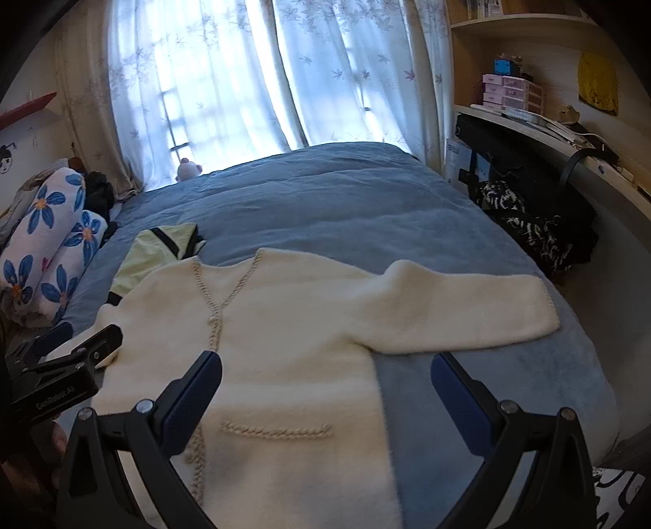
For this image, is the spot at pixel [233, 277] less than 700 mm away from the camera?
yes
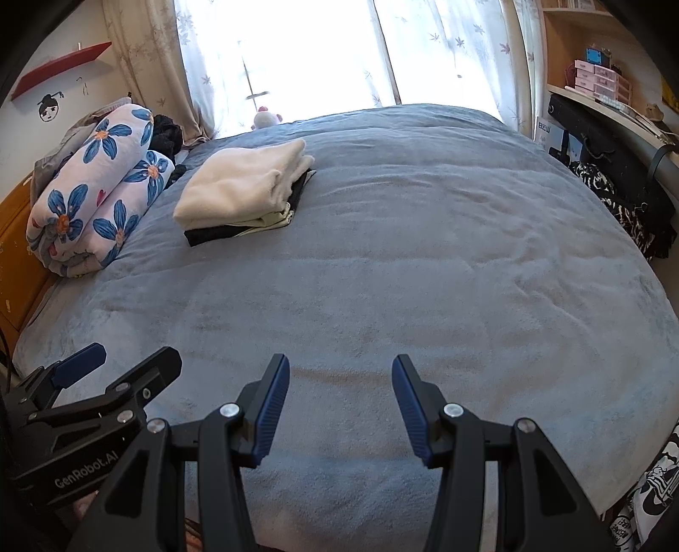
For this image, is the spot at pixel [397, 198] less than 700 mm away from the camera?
yes
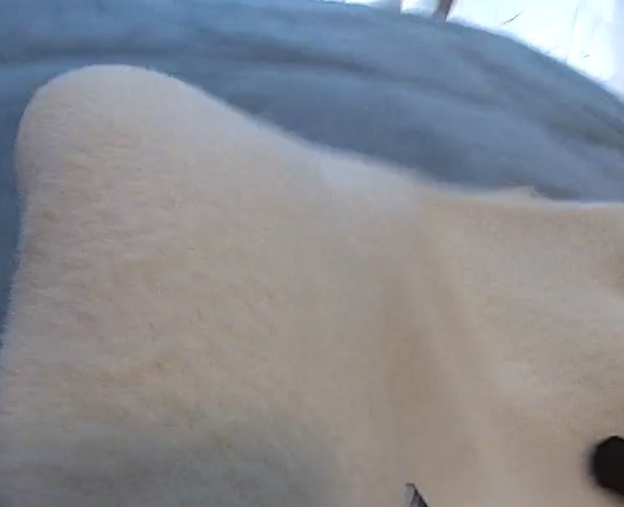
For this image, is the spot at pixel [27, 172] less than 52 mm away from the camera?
no
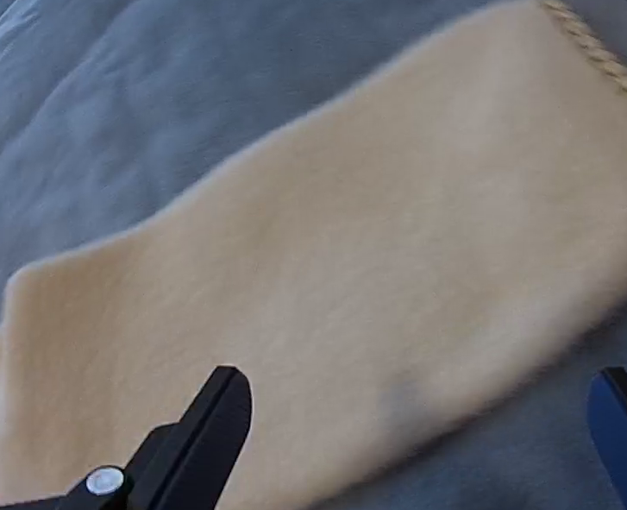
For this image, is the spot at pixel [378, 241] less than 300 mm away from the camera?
yes
